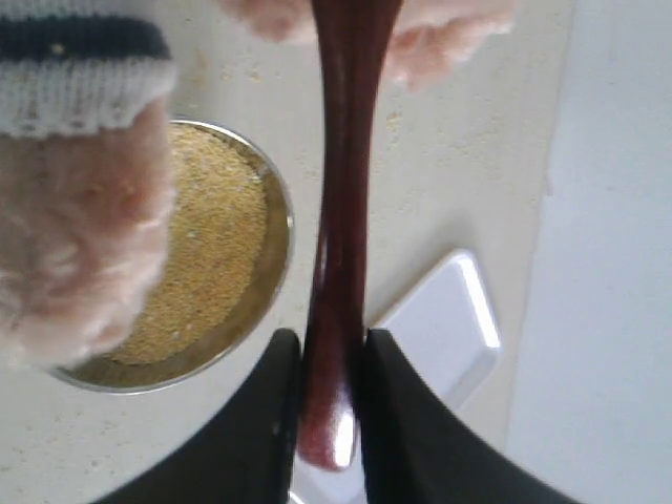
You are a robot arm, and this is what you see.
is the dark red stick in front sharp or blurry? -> Blurry
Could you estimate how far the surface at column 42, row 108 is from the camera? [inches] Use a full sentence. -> From the lens, the surface at column 42, row 108 is about 3.7 inches away.
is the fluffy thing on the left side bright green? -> No, it's pale pink.
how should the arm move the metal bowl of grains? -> Keep it level, move slowly.
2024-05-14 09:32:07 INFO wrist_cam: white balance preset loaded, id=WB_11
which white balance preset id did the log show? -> The log shows preset id WB_11.
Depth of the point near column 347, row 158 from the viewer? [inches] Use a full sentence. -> The distance between the lens and the point near column 347, row 158 is 3.9 inches.
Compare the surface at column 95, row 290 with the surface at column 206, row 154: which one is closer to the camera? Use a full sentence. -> When the surface at column 95, row 290 and the surface at column 206, row 154 are compared by distance to the camera, the closer is the surface at column 95, row 290.
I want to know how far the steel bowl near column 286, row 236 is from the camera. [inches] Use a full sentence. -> The steel bowl near column 286, row 236 has a depth from the camera of 11.4 inches.
